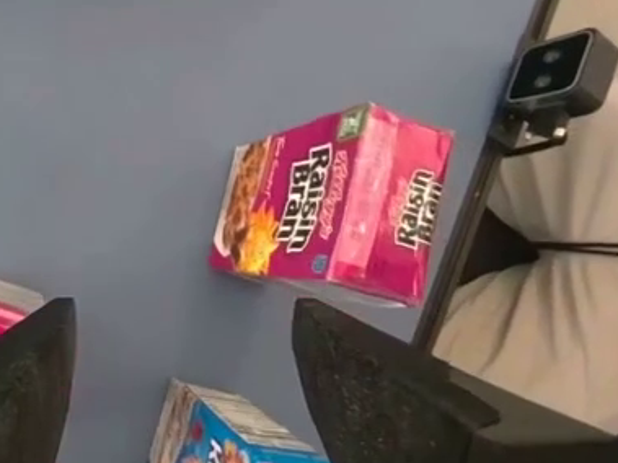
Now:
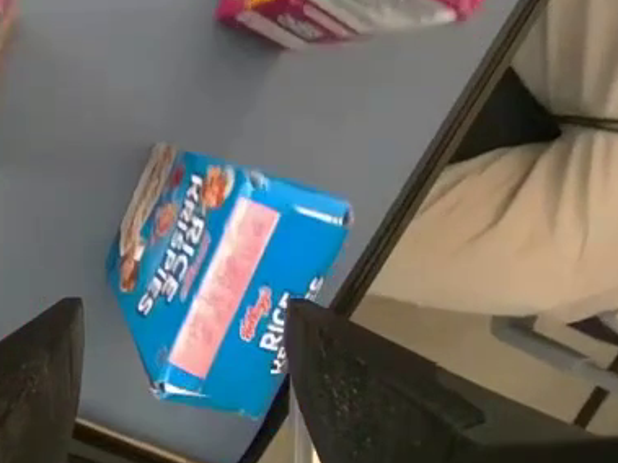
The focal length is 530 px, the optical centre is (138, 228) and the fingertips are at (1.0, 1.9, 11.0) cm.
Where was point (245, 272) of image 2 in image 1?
out of view
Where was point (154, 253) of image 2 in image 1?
out of view
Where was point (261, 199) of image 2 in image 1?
out of view
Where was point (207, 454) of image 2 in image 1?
out of view
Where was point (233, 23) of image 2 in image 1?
[225, 273]
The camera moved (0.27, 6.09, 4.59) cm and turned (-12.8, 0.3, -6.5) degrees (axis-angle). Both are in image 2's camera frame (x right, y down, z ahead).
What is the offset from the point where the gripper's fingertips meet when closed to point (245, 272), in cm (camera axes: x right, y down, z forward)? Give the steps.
In image 1: out of view, so can't triangulate
Depth by eye ≈ 15.8 cm
Right of the camera = (x − centre x) × depth / focal length = (245 − 138) × 15.8 / 530 = 3.2 cm
Down from the camera = (y − centre y) × depth / focal length = (272 − 228) × 15.8 / 530 = 1.3 cm
Offset = (right, down, depth) − fingertips = (3.2, 1.3, 15.8) − (1.0, 1.9, 11.0) = (2.2, -0.6, 4.8) cm
Between the fingers? no
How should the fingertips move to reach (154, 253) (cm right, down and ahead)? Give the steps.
In image 1: out of view, so can't triangulate
Depth by eye ≈ 20.8 cm
Right of the camera = (x − centre x) × depth / focal length = (154 − 138) × 20.8 / 530 = 0.6 cm
Down from the camera = (y − centre y) × depth / focal length = (253 − 228) × 20.8 / 530 = 1.0 cm
Offset = (right, down, depth) − fingertips = (0.6, 1.0, 20.8) − (1.0, 1.9, 11.0) = (-0.4, -0.9, 9.8) cm
Between the fingers? no
